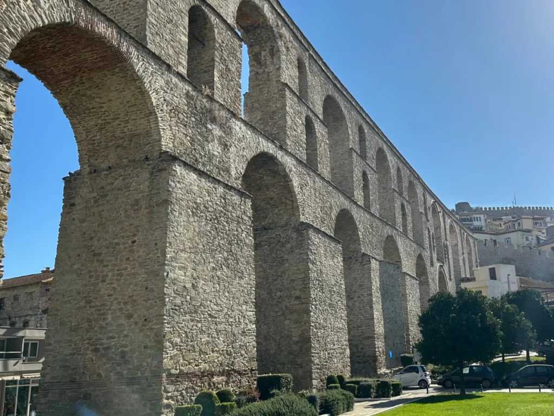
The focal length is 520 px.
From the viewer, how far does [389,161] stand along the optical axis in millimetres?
33594

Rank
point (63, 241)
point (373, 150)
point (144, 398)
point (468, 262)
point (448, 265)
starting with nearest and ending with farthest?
point (144, 398) < point (63, 241) < point (373, 150) < point (448, 265) < point (468, 262)

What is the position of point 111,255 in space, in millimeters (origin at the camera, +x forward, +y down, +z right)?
(11867, 1095, -3780)

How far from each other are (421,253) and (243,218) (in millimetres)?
25072

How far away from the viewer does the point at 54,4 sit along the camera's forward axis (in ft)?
31.8

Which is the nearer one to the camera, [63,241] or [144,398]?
[144,398]

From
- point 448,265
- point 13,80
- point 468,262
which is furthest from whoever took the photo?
point 468,262

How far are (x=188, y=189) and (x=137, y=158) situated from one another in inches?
54.8

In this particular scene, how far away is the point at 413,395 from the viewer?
1961cm

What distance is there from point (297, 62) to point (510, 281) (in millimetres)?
40604

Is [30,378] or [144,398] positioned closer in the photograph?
[144,398]

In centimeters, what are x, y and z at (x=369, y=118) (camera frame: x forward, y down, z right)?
(3052, -527, 543)

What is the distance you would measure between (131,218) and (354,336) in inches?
588

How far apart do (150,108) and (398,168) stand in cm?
2611

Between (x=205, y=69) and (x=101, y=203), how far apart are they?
207 inches

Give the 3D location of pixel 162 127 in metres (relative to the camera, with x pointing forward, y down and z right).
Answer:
(12.17, -1.88, -2.70)

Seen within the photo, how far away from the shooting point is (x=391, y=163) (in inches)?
1336

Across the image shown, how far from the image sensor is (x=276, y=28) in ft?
66.3

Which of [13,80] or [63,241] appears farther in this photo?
[63,241]

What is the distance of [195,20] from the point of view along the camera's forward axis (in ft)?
51.0

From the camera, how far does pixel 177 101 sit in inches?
506

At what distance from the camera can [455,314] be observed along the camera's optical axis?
2017cm

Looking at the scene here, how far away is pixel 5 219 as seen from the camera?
809 cm
